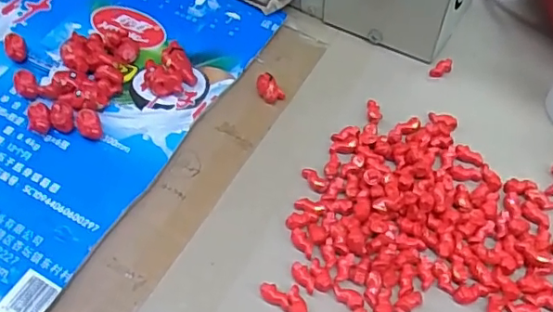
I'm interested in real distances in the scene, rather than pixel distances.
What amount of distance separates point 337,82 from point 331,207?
0.342 feet

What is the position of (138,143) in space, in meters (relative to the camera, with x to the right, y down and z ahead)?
(-0.087, -0.008, 0.349)

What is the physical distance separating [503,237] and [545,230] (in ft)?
0.08

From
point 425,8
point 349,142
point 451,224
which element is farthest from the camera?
point 425,8

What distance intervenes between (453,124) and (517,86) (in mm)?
63

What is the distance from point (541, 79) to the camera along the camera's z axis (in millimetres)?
380

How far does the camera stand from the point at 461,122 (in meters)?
0.36

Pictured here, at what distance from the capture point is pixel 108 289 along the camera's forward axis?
11.71 inches

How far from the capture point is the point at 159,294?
29.5cm

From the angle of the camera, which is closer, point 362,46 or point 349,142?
point 349,142

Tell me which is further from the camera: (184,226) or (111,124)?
(111,124)

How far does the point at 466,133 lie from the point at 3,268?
28.9 cm

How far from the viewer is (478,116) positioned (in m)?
0.36

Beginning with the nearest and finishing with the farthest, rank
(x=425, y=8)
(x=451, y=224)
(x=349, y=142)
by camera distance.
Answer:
(x=451, y=224), (x=349, y=142), (x=425, y=8)

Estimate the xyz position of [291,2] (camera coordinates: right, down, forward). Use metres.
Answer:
(0.012, -0.116, 0.417)

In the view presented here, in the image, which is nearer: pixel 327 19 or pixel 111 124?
pixel 111 124

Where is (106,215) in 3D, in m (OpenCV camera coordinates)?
(-0.099, 0.035, 0.320)

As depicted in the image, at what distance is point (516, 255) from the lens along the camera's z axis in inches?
11.81

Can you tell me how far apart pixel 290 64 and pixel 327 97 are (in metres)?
0.04

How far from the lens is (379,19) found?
39.3 centimetres

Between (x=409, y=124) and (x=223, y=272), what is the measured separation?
15.1cm

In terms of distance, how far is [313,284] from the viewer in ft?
0.96

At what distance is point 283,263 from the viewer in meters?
0.30
